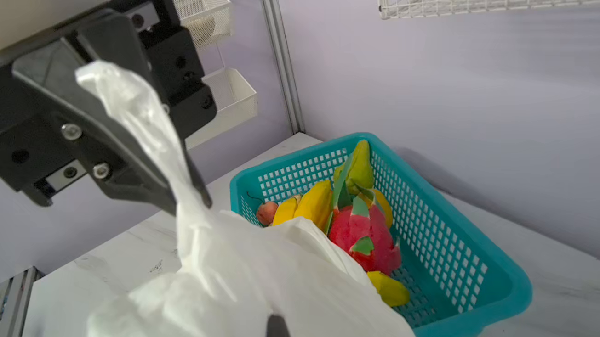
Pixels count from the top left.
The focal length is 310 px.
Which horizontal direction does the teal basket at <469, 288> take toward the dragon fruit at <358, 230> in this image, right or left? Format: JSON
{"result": "left"}
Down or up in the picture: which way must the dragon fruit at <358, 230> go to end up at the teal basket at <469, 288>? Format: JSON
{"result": "down"}
